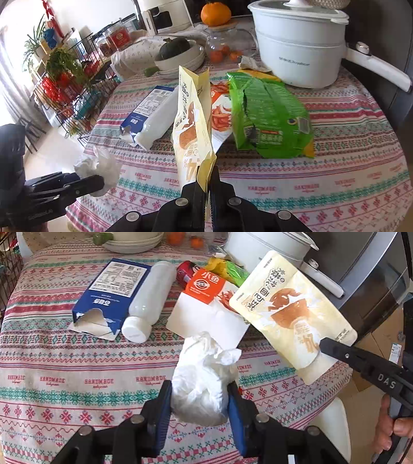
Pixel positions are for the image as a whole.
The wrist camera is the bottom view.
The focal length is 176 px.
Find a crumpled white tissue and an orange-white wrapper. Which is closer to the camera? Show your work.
Crumpled white tissue: pixel (204, 379), depth ≈ 10.5 cm
Orange-white wrapper: pixel (209, 299), depth ≈ 27.4 cm
Comparison: 10.5 < 27.4
Answer: crumpled white tissue
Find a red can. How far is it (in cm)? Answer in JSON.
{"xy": [185, 272], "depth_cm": 30.6}
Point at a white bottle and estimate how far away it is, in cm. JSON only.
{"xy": [149, 305], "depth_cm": 24.1}
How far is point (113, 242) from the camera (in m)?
0.312
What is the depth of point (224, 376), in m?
0.108
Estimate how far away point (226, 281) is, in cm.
29.9
